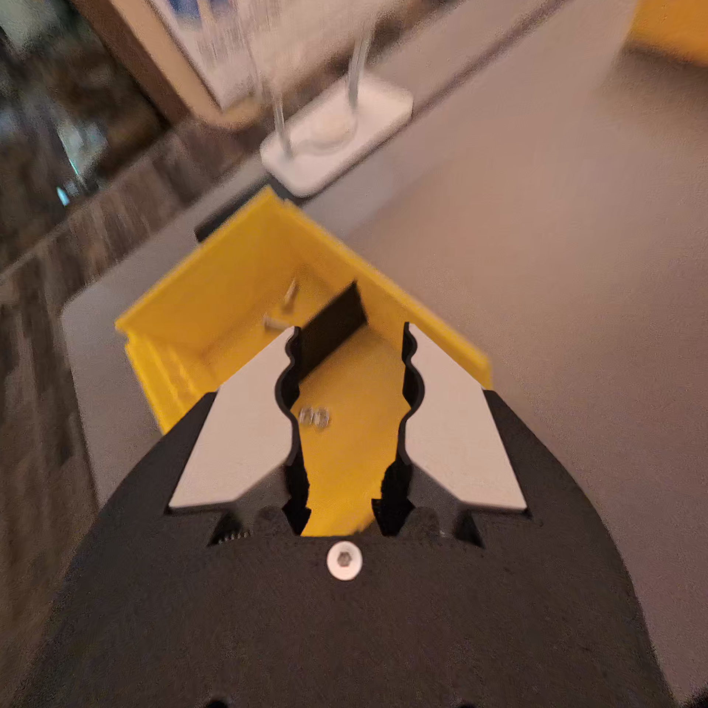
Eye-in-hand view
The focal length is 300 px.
The image puts the surface at <183, 512> at a depth of 2.4 inches.
Between the surface at <610, 102> and the surface at <89, 248>, the greater distance from the camera belongs to the surface at <89, 248>.
Measured in 3D, the distance from the surface at <690, 275> to the surface at <610, 102> is 9.7 inches.
The scene depth at the surface at <488, 66> is 17.2 inches.
Weighing the surface at <681, 58> against the surface at <690, 275> for camera distance, the nearer is the surface at <690, 275>.
